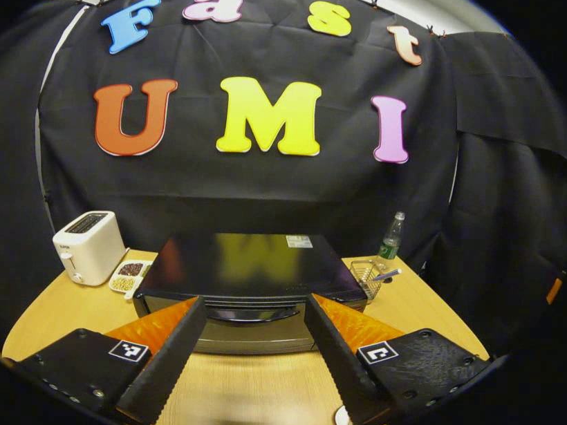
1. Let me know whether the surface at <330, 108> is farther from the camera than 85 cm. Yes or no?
no
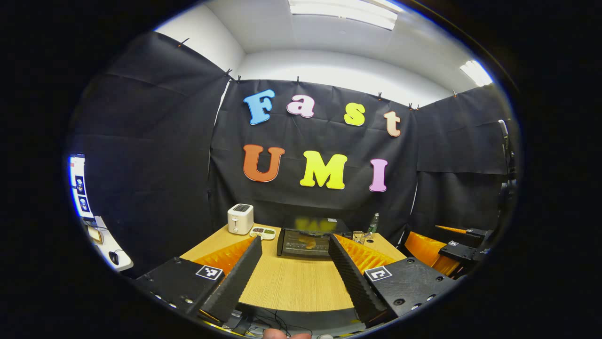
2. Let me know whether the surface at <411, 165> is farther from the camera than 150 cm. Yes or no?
no
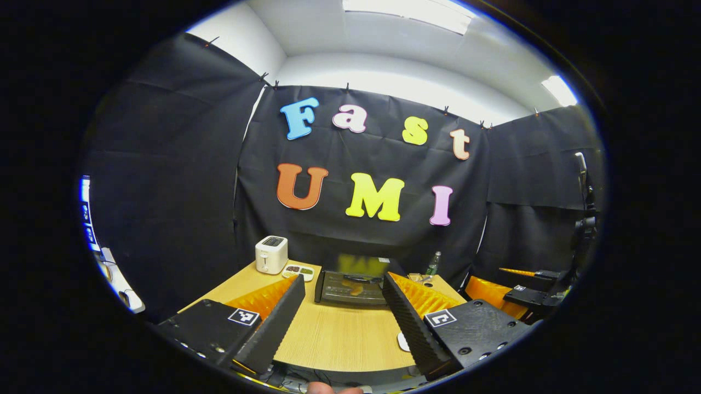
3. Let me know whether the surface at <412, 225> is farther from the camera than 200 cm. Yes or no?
no
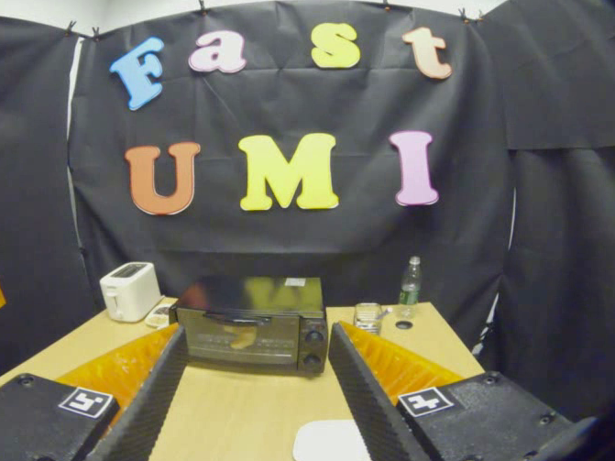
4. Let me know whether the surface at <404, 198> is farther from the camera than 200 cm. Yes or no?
no
